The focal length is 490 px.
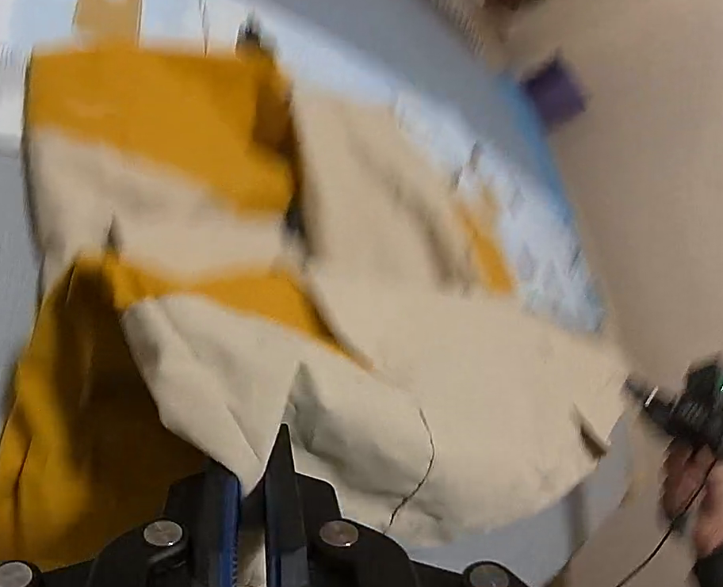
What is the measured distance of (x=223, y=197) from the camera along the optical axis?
0.290 metres

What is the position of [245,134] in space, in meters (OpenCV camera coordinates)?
(-0.080, -0.116, 0.333)

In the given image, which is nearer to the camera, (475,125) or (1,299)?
(1,299)

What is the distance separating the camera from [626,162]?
4.558 feet

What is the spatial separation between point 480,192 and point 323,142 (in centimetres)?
43.1

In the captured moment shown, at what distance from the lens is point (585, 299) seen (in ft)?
3.449

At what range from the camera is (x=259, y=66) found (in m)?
0.338

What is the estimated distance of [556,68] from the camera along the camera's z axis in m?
1.402

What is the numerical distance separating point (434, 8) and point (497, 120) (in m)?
0.397

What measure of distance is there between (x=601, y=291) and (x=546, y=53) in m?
0.846

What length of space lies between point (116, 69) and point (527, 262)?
2.236 ft

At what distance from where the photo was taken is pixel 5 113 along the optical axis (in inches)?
8.33

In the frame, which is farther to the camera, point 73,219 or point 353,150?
point 353,150

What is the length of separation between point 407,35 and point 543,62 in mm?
935

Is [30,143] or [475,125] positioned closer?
[30,143]

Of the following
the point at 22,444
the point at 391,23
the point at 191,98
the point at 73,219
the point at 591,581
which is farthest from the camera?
the point at 591,581

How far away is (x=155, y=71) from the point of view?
0.937 feet

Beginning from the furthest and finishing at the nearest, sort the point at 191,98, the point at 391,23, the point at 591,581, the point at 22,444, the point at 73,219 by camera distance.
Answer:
the point at 591,581, the point at 391,23, the point at 191,98, the point at 73,219, the point at 22,444

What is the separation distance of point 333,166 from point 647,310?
4.523 feet

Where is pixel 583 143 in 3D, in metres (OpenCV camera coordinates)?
(0.762, -0.491, 1.467)

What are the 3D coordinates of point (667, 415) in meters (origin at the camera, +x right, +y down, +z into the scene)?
(0.368, 0.133, 0.478)

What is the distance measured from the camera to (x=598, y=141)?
143.9 centimetres

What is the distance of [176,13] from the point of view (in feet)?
1.172
